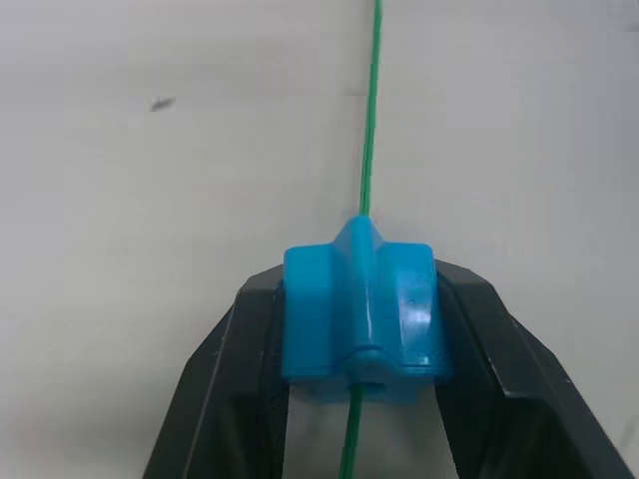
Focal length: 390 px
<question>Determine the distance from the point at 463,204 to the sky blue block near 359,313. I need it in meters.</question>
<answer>It's about 0.053 m.</answer>
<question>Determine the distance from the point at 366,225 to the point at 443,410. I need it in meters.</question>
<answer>It's about 0.039 m.</answer>
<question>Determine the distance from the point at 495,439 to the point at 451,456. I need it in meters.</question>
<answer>It's about 0.024 m.</answer>
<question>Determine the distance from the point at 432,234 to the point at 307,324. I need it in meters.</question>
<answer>It's about 0.046 m.</answer>
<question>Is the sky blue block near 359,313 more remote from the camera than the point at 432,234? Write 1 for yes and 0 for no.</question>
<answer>0</answer>
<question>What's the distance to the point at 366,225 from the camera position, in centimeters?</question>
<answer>8.0 cm, roughly.</answer>
